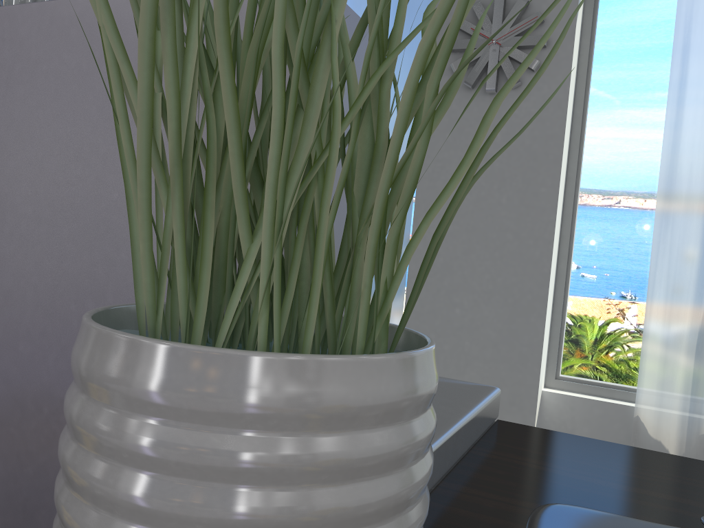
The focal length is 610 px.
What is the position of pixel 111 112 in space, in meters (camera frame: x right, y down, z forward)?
(-0.17, -0.11, 0.43)

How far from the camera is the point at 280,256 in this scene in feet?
0.66

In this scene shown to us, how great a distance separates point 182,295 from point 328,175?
68mm

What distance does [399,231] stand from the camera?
0.23m

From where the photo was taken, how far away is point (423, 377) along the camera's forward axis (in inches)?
8.7

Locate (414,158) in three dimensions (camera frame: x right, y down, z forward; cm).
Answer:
(2, -4, 21)

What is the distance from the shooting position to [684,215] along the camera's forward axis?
288 cm

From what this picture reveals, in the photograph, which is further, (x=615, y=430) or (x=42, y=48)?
(x=615, y=430)

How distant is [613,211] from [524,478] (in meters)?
2.70

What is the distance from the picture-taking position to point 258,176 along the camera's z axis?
28 cm

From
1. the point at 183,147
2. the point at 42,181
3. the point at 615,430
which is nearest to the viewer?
the point at 183,147

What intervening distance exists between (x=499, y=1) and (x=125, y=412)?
3.35m

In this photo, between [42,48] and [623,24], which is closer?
[42,48]

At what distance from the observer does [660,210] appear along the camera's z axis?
2.94 meters

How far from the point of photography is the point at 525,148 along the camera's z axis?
3116 mm

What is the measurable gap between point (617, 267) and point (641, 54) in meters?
1.11

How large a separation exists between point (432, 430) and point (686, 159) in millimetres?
3132

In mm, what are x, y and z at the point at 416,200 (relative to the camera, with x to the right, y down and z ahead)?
(353, -350, 3352)

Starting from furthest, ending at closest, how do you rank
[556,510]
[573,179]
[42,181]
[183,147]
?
[573,179]
[556,510]
[42,181]
[183,147]

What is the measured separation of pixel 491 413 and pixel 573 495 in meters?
0.28

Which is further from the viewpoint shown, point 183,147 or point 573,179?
point 573,179

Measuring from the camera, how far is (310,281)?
9.7 inches

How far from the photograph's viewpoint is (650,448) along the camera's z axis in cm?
292
